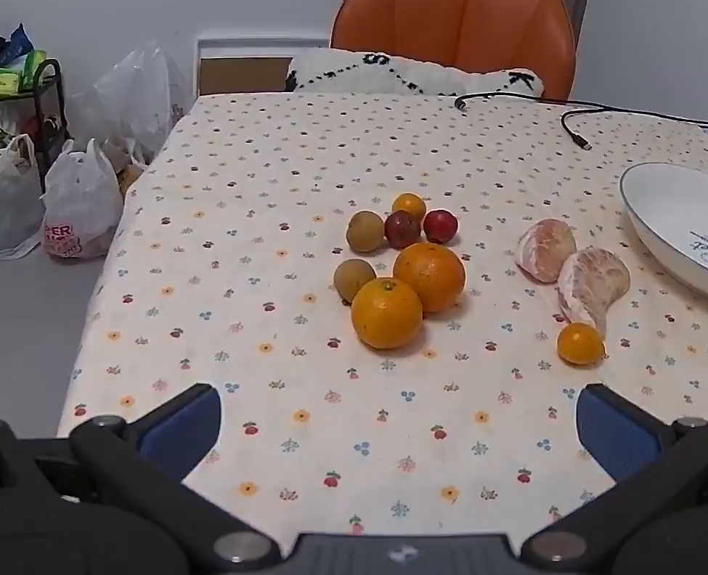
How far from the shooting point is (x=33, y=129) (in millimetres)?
1530

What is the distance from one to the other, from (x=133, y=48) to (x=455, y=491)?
185.3cm

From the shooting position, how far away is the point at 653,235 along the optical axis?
0.343m

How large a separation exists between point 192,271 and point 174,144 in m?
0.205

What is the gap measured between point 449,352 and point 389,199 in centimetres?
17.1

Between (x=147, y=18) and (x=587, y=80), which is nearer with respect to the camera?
(x=147, y=18)

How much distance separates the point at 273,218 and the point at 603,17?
1757mm

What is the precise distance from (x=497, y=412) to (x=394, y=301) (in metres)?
0.079

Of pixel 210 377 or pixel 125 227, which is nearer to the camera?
pixel 210 377

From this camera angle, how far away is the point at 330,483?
0.758 ft

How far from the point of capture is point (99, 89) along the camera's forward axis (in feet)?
4.771

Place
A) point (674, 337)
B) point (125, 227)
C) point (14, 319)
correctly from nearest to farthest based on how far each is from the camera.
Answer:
point (674, 337), point (125, 227), point (14, 319)

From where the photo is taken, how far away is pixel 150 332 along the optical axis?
295 mm

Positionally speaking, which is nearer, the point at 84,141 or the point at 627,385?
the point at 627,385

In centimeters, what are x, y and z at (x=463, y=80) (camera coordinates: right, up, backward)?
(20.0, 38.5, -94.2)

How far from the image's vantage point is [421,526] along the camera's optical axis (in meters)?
0.216

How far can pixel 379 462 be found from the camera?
24.1 cm

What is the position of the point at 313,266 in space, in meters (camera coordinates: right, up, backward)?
(-0.027, 0.014, -0.354)

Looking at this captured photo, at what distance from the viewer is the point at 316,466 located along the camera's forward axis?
237 millimetres

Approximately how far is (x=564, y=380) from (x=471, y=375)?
0.055m

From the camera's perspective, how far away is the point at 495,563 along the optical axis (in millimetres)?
56

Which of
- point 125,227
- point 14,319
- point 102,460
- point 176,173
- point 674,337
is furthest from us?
point 14,319

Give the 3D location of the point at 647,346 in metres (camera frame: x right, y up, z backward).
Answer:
(0.186, -0.040, -0.308)
